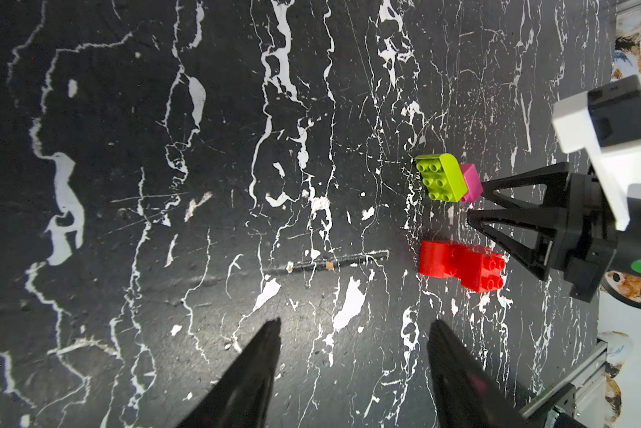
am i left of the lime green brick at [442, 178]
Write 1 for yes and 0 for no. 1
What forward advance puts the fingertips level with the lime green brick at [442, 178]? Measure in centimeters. 16 cm
